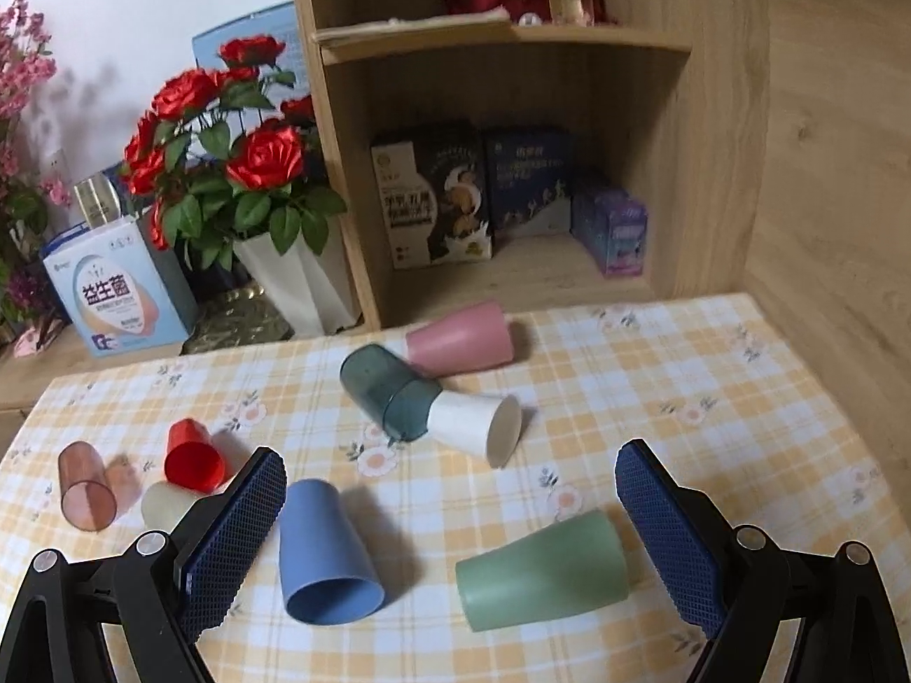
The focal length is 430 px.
If the items were listed from top to bottom as they appear in the image, would the blue cup seen at x=328, y=553 come before the dark teal cup seen at x=388, y=392? -> no
Does reaching the green cup seen at x=542, y=570 with the camera take a longer move than reaching the pink cup seen at x=461, y=336? -> no
Would a person facing the camera see the green cup seen at x=542, y=570 to the right of the dark teal cup seen at x=388, y=392? -> no
Which of the two gets the smaller horizontal pixel coordinate, the blue cup seen at x=328, y=553 or the green cup seen at x=542, y=570? -> the blue cup
